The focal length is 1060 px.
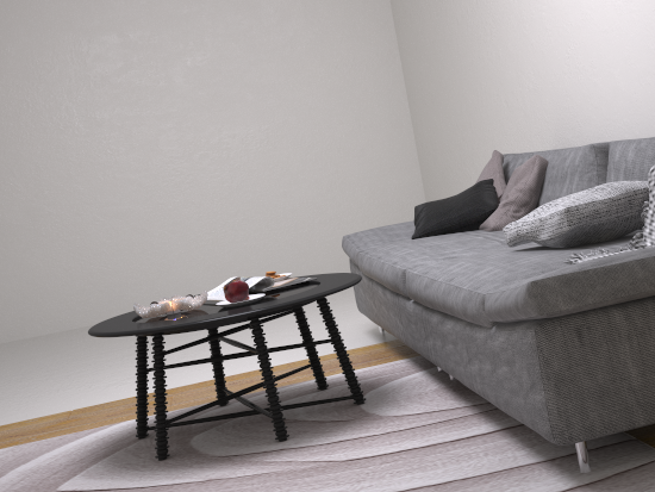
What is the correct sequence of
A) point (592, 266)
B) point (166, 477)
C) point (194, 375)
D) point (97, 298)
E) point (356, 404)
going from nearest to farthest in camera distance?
point (592, 266) < point (166, 477) < point (356, 404) < point (194, 375) < point (97, 298)

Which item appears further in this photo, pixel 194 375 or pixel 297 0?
pixel 297 0

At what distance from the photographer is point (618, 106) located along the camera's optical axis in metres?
4.44

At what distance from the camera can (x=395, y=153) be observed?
8628 millimetres

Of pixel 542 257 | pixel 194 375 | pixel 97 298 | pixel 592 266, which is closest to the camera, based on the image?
pixel 592 266

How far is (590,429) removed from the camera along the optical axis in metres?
2.41

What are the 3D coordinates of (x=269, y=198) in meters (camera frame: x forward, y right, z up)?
(8.52, -0.46, 0.38)

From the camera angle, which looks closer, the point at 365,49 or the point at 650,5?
the point at 650,5

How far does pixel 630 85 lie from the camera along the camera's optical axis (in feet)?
14.0

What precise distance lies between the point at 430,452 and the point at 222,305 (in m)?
0.98

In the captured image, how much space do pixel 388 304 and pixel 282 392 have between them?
0.55m

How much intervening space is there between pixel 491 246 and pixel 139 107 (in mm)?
4962

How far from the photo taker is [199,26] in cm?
839

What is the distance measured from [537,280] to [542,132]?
3281mm

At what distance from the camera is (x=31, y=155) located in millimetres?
8282

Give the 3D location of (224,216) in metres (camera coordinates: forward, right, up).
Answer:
(8.48, -0.81, 0.24)

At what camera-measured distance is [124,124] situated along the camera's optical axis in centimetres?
836

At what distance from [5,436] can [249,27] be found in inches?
187

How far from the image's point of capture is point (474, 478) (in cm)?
262

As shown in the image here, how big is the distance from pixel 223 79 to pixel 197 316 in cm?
518

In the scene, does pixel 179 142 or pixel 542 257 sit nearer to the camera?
pixel 542 257

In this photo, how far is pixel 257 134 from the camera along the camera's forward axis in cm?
848

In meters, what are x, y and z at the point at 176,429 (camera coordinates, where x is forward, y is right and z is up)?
(3.89, -0.53, -0.65)
